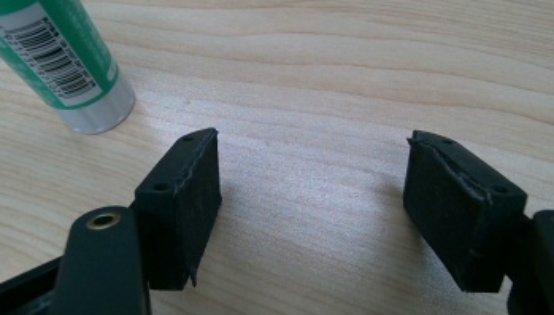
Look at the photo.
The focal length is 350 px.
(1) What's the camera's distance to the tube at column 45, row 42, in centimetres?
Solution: ~8.7 centimetres.
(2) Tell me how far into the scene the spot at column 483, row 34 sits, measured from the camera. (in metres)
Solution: ~0.140 metres.
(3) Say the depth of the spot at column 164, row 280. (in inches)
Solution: ~2.8 inches.
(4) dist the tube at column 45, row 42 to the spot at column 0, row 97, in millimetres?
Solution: ~58 millimetres.
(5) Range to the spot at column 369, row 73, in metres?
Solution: ~0.130 metres.
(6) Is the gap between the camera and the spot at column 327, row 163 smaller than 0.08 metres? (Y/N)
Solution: N.
